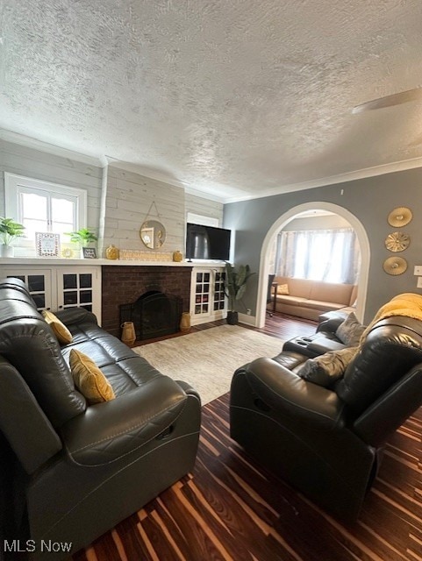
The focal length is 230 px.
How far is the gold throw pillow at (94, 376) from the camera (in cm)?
110.6
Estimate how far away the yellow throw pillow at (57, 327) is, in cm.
194.8
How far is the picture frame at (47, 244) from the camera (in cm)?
272.1
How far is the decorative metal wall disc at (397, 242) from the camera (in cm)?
289.8
